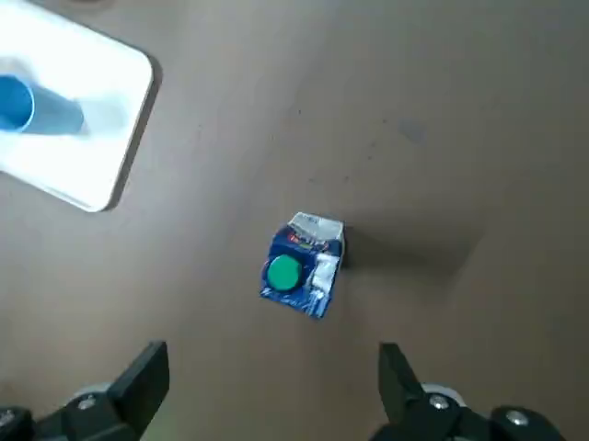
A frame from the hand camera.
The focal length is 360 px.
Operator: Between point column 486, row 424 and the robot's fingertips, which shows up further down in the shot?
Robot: point column 486, row 424
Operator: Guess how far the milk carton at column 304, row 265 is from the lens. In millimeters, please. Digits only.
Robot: 354
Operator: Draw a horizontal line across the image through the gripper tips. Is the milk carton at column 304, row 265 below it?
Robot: no
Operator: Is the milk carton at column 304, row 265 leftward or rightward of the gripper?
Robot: right
